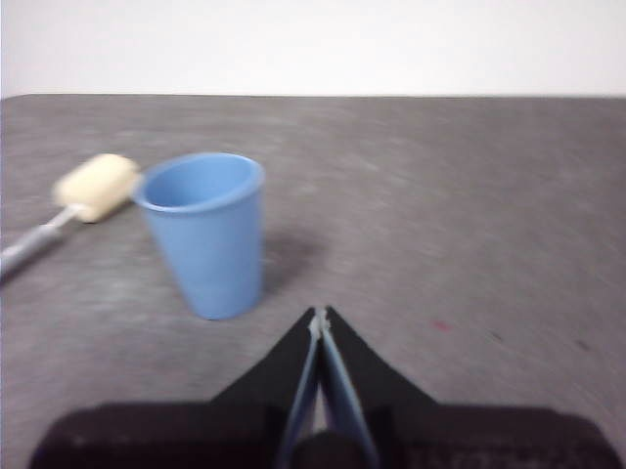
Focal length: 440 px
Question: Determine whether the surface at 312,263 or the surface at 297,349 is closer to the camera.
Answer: The surface at 297,349.

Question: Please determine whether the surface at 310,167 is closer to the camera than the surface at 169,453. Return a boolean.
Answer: false

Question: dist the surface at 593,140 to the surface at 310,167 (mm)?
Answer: 346 mm or so.

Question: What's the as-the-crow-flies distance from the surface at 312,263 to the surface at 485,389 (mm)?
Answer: Estimated: 172 mm.

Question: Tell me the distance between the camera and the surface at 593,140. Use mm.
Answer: About 539 mm from the camera.

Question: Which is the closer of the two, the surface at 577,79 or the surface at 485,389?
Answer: The surface at 485,389 is closer to the camera.

